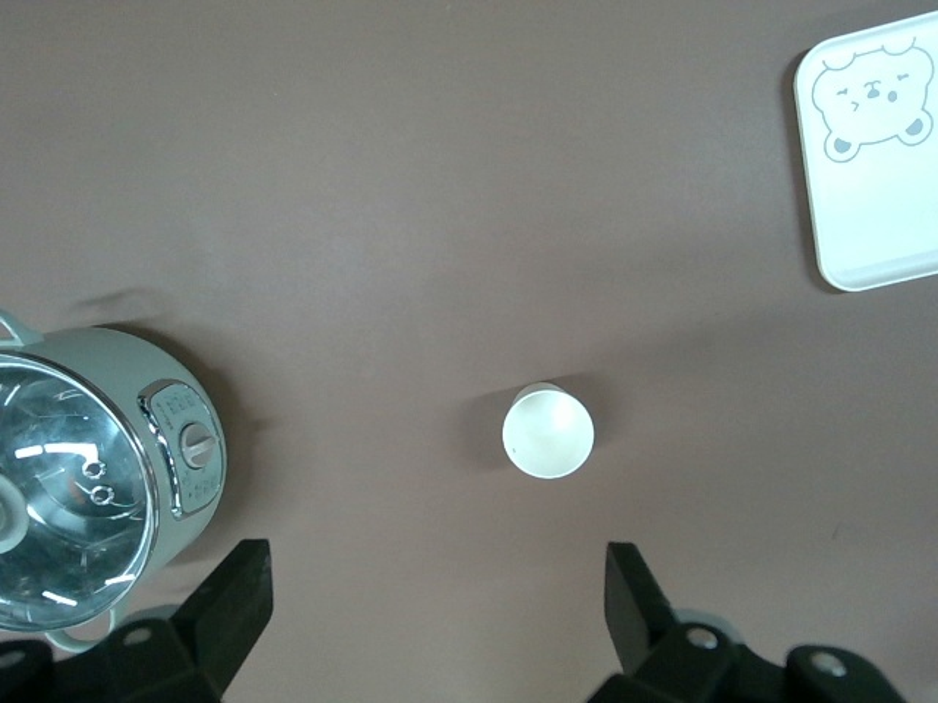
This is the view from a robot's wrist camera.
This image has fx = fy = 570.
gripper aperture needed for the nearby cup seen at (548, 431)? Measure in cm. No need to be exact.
It's about 8 cm across.

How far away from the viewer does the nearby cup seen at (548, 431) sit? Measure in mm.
Close to 488 mm.

